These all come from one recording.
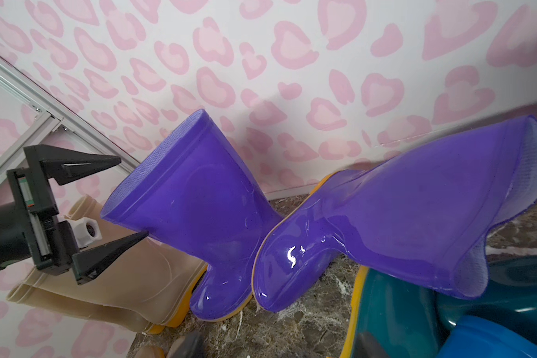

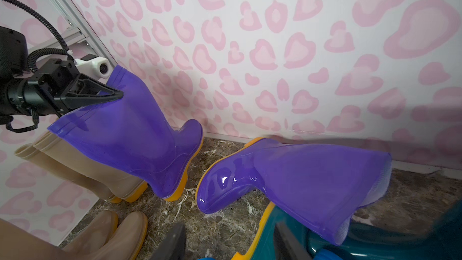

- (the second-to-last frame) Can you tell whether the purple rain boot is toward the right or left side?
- Right
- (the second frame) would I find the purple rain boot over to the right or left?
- Right
